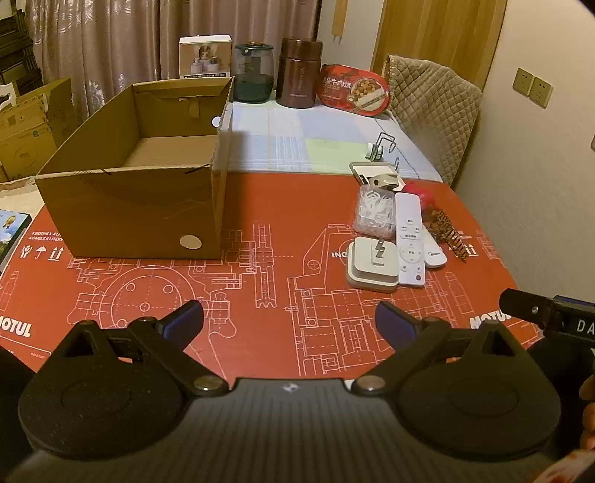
Say how far the surface at [135, 334] is from the surface at [279, 340].
About 7.9 inches.

Give the range difference of the surface at [444, 58] relative to the surface at [473, 317].
About 16.2 inches.

How far is it from the surface at [481, 118] over to the surface at [444, 58]?
About 11.9 inches.

